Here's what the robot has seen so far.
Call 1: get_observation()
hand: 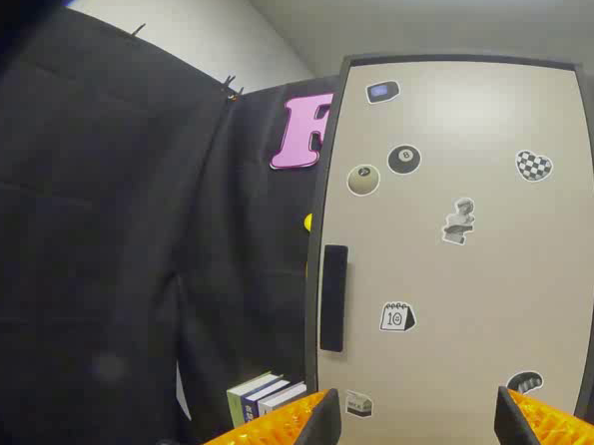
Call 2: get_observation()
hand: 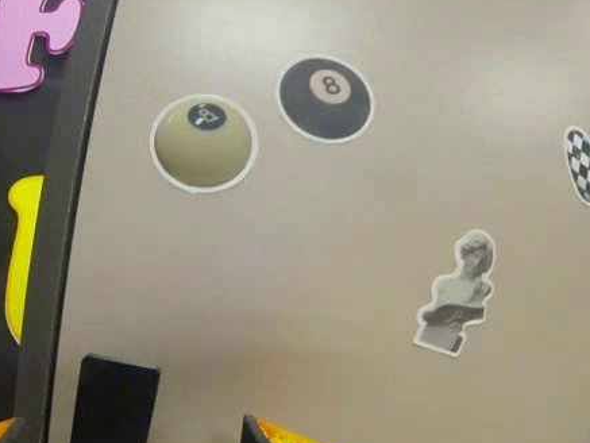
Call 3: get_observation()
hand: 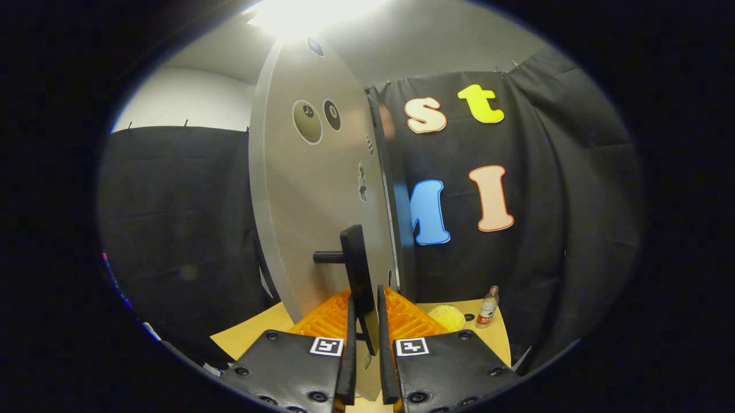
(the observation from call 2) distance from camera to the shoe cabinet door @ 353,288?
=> about 18.3 cm
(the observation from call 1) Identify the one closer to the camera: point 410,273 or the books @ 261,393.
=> point 410,273
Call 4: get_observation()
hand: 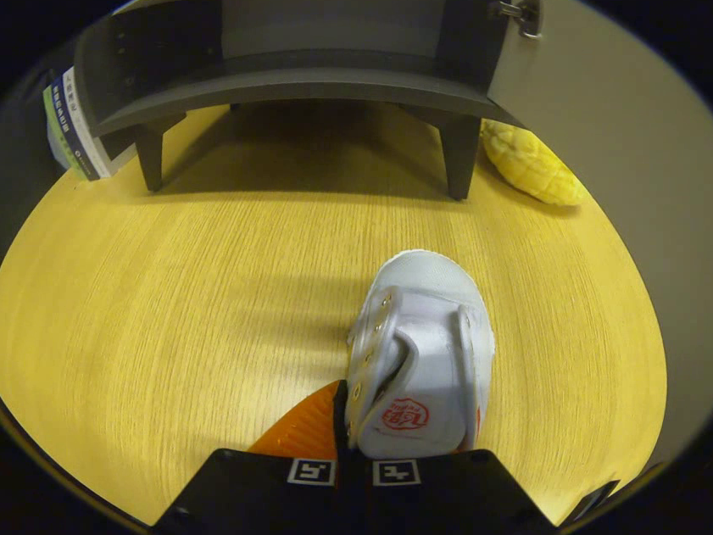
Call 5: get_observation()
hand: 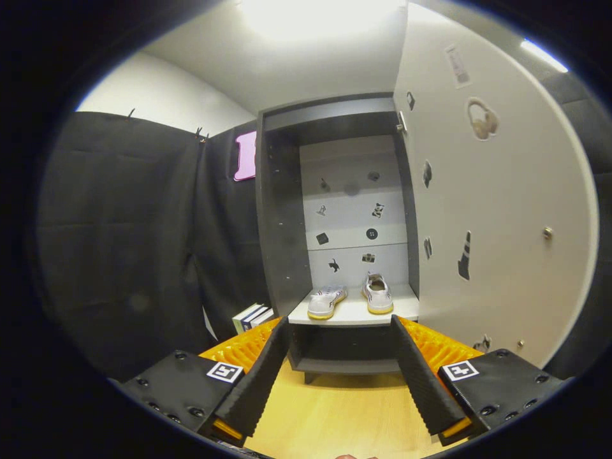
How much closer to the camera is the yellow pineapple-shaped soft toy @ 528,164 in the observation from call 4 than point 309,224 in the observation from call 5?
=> 48.9 cm
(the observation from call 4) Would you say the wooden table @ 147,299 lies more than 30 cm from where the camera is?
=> no
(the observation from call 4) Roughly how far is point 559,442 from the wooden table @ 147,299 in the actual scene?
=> about 33.8 cm
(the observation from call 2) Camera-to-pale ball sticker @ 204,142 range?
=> about 18.2 cm
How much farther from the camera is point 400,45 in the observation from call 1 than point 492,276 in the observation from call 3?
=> 154.9 cm
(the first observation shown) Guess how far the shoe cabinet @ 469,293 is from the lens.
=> about 32.2 cm
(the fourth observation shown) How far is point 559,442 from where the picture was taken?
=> about 11.9 cm
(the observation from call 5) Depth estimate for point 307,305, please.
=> about 53.3 cm
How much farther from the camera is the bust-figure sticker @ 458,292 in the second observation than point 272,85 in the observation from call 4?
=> 5.4 cm
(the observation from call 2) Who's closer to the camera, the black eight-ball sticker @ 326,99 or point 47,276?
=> point 47,276
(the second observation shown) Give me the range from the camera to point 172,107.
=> about 18.2 cm
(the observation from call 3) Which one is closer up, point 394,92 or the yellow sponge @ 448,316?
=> the yellow sponge @ 448,316
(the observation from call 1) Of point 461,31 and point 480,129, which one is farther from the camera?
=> point 461,31
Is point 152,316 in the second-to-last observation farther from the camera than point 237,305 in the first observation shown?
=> no
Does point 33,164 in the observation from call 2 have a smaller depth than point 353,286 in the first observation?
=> no
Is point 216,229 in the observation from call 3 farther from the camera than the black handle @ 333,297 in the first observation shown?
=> yes
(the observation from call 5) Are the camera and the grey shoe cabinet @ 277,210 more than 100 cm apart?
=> no
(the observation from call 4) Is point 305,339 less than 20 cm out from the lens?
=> yes
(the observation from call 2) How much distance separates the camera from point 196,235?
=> about 17.5 cm
